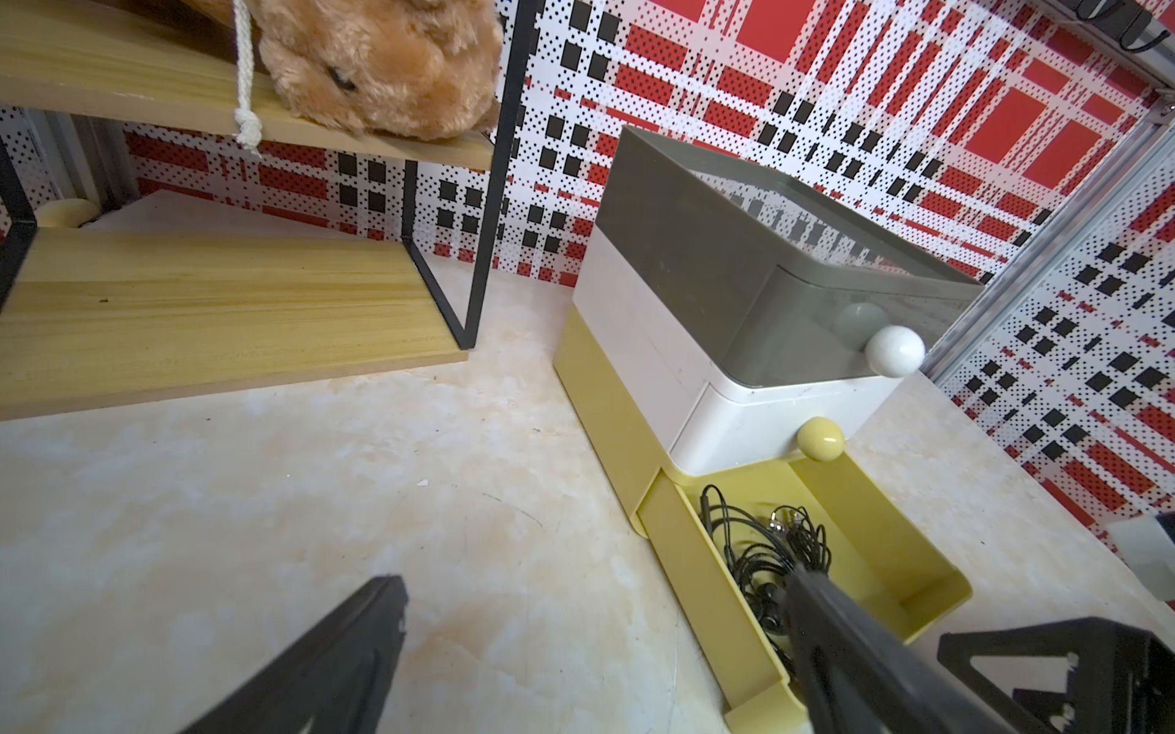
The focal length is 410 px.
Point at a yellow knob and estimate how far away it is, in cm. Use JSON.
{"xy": [822, 437], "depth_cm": 27.4}
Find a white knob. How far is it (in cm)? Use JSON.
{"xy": [895, 350], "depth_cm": 23.4}
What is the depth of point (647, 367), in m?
0.286
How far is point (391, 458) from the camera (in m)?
0.292
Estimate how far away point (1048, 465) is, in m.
0.620
